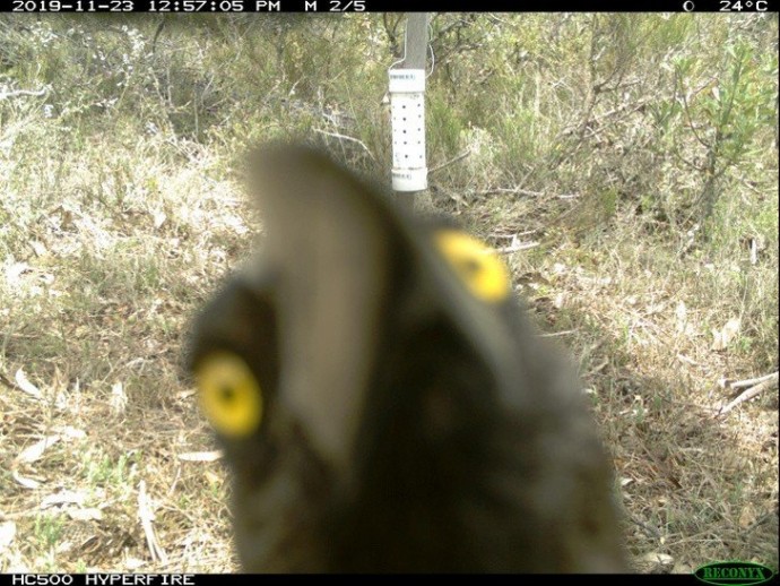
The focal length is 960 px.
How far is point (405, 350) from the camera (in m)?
1.21
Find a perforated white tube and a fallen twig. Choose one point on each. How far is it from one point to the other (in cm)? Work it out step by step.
Perforated white tube: at (408, 129), depth ≈ 216.2 cm
Fallen twig: at (751, 393), depth ≈ 219.6 cm
Gap across the image ≈ 98.9 cm
Depth gap = 219.6 − 216.2 = 3.4 cm
Total distance = √(gap across the image² + depth gap²) = √(98.9² + 3.4²) = 99.0 cm
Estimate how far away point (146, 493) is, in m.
2.56
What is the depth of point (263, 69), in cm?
249.5
